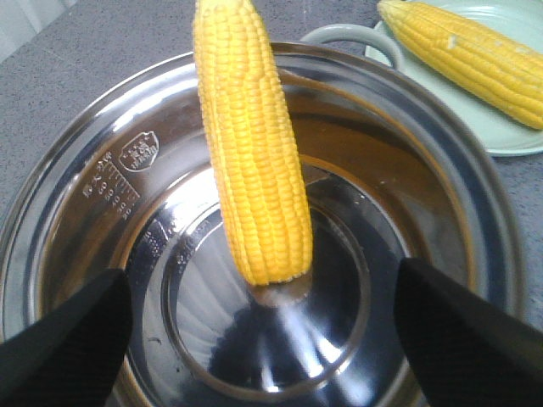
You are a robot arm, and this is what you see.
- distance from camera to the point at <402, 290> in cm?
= 11.4
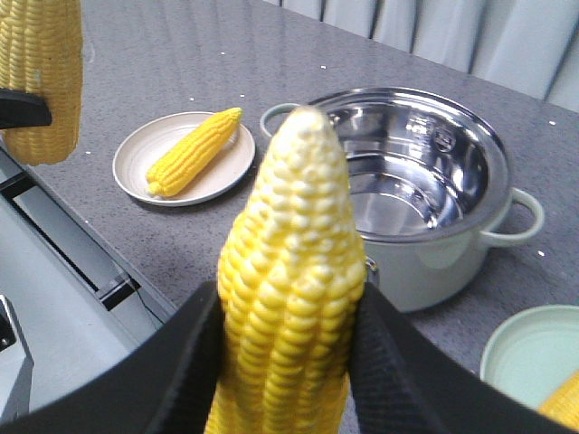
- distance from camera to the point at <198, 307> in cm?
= 9.9
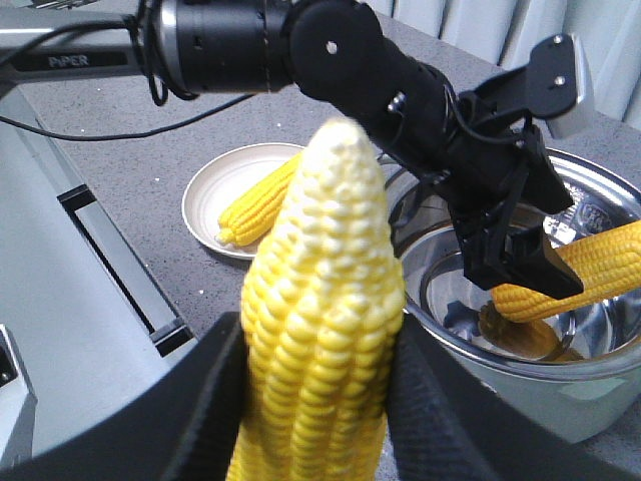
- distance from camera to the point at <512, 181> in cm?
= 31.9
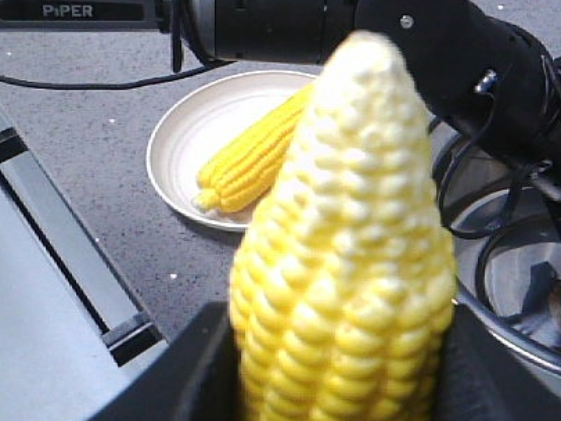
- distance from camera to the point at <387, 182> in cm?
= 9.3
